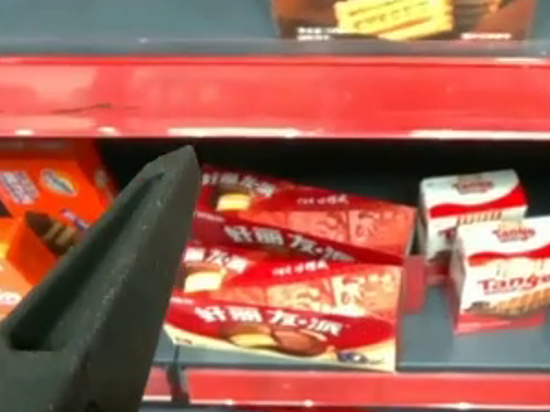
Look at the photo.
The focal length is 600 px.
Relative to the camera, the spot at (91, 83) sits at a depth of 0.304 m.
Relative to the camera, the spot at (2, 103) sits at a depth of 0.318 m.
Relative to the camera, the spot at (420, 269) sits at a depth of 0.556 m.
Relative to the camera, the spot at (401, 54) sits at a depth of 0.265 m.
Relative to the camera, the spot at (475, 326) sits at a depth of 0.577 m.
